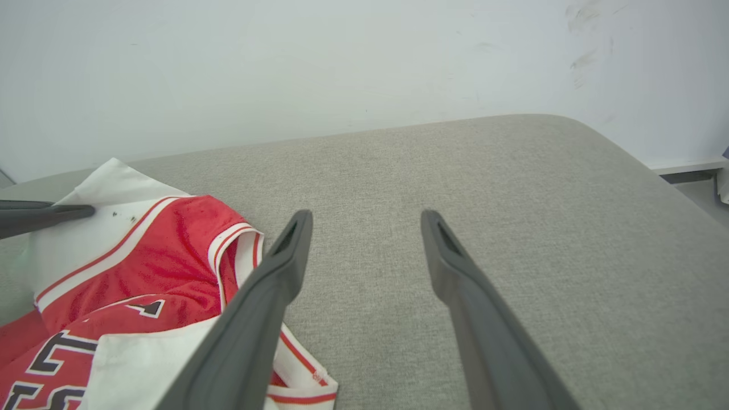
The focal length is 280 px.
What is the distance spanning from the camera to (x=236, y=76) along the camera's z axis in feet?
1.758

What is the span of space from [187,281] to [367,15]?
489mm

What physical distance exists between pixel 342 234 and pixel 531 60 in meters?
0.535

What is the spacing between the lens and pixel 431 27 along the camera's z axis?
1.614ft

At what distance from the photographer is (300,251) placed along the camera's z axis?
9.0 cm

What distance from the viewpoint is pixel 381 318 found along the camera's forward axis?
0.657ft

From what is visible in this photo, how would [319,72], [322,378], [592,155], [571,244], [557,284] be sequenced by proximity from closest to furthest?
[322,378] → [557,284] → [571,244] → [592,155] → [319,72]

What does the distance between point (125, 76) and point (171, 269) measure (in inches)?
20.78

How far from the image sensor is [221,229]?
0.228 meters

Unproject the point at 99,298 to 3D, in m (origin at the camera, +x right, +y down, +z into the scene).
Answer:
(-0.209, 0.077, 0.211)

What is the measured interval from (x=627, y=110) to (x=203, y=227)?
2.761ft

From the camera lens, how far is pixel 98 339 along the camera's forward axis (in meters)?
0.175

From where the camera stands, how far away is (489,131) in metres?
0.394

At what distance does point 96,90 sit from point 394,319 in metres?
0.733

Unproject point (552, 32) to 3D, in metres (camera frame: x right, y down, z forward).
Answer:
(0.350, -0.314, 0.501)

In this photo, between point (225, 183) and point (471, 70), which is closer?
point (225, 183)

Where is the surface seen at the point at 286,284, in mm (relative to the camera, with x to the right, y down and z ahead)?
(-23, 24, 82)

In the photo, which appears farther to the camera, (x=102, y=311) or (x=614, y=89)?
(x=614, y=89)

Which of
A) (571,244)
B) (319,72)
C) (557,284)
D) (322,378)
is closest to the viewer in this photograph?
(322,378)

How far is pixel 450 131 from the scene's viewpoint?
0.409 meters

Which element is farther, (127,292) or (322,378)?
(127,292)

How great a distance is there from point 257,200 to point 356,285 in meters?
0.163

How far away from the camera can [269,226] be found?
281mm
